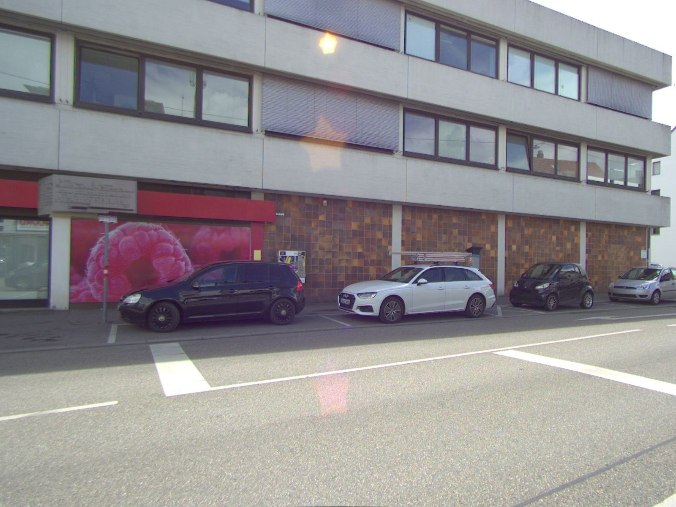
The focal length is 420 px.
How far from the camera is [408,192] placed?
49.4 ft

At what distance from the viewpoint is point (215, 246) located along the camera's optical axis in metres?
12.9

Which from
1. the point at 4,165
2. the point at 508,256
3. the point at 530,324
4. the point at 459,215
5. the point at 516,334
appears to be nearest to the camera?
the point at 516,334

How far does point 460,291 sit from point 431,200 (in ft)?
16.5

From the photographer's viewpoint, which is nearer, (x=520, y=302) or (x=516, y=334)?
(x=516, y=334)

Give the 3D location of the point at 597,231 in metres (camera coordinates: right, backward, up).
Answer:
(12.81, -20.38, 1.04)

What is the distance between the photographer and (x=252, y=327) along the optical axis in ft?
30.0

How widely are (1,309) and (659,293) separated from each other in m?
22.2

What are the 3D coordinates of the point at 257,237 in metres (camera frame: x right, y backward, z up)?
(-2.59, -13.34, 0.49)

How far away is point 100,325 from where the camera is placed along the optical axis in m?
8.83

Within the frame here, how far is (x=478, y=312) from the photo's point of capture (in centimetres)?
1210

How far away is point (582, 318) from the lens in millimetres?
10816

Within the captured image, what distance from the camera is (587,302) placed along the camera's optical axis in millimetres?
14453

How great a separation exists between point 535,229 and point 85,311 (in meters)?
17.5

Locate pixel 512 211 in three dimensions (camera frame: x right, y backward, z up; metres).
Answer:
(7.62, -18.02, 1.75)

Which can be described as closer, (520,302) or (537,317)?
(537,317)

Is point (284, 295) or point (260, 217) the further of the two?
point (260, 217)

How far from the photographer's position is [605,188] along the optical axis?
1978 centimetres

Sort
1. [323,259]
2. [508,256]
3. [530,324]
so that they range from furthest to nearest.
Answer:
1. [508,256]
2. [323,259]
3. [530,324]

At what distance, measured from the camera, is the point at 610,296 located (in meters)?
17.3

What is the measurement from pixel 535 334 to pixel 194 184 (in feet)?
32.8

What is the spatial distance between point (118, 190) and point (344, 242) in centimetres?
712

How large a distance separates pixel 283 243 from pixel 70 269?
5.98m
